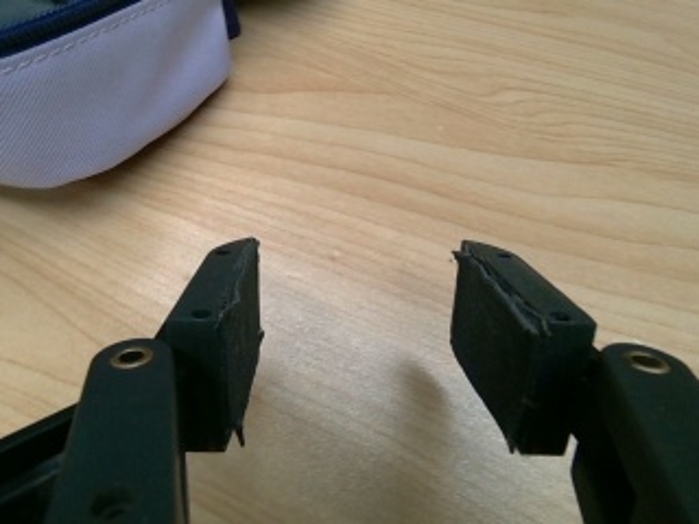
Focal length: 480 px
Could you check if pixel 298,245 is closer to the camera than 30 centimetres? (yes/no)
yes
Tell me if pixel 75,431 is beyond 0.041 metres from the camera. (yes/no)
yes
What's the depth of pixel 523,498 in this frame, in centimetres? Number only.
10.5
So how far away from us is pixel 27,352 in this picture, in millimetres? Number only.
110
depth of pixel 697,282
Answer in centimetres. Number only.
14.2
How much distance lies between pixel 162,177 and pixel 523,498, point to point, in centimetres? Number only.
13.0
